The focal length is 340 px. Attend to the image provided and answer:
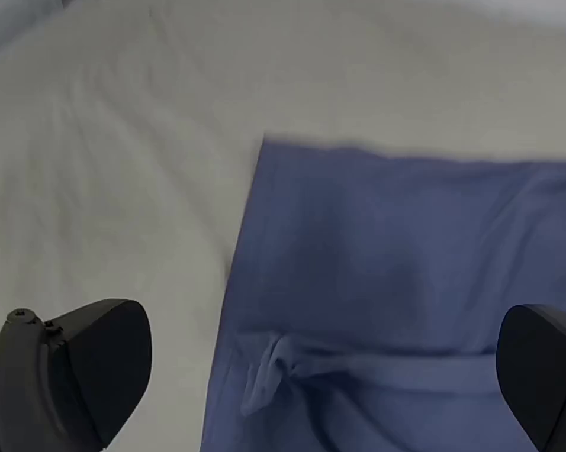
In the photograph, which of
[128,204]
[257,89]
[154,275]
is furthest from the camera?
[257,89]

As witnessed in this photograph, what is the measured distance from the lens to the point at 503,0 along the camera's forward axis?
660mm

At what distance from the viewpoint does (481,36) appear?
0.56 metres

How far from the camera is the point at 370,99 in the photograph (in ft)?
1.35

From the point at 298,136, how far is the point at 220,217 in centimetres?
13.2

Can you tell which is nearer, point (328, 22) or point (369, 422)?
point (369, 422)

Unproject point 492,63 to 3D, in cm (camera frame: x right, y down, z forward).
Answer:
(38.5, -28.3, 48.2)

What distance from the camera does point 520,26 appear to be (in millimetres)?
616

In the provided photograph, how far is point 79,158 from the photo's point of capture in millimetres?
356

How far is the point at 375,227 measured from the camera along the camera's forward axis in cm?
30.2

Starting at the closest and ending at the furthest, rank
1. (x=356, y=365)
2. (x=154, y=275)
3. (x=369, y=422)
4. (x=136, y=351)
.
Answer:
(x=136, y=351) → (x=369, y=422) → (x=356, y=365) → (x=154, y=275)

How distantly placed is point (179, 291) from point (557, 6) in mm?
1169

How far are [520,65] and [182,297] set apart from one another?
26.58 inches

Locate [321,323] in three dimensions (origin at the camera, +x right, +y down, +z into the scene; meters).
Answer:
(0.028, 0.077, 0.258)

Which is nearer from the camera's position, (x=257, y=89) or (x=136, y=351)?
(x=136, y=351)

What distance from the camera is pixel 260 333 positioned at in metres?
0.26

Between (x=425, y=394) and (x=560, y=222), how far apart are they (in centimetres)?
24.2

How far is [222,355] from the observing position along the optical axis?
9.70 inches

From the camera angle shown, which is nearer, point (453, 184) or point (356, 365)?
point (356, 365)

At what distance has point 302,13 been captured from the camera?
1.933ft

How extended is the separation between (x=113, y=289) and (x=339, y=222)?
8.29 inches

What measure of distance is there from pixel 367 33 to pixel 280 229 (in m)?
0.45

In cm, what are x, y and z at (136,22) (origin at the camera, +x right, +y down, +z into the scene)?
(-32.7, -40.4, 58.2)
